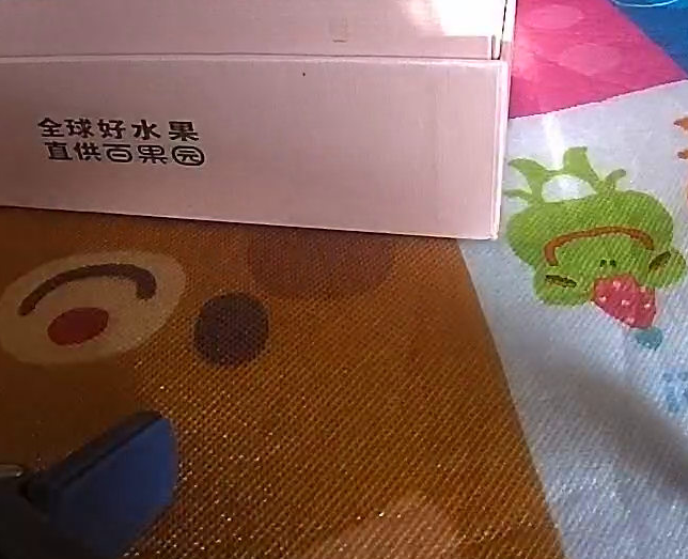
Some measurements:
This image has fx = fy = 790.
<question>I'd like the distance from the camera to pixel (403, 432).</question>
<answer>158 mm</answer>
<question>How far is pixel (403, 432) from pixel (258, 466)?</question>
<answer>30 mm</answer>
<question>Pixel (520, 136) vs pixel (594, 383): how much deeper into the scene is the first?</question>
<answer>72 mm</answer>
